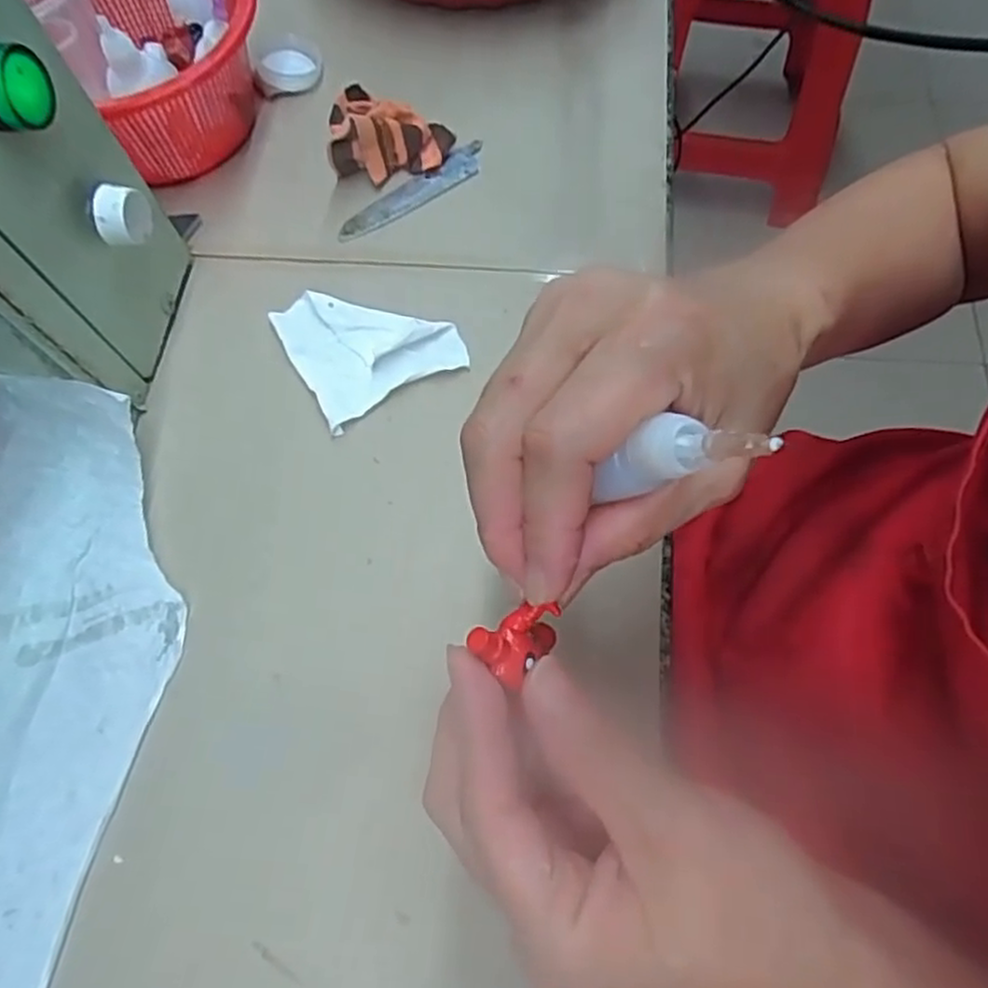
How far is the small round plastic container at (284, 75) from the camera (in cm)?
47.2
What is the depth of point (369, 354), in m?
0.380
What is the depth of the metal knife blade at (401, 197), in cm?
43.0
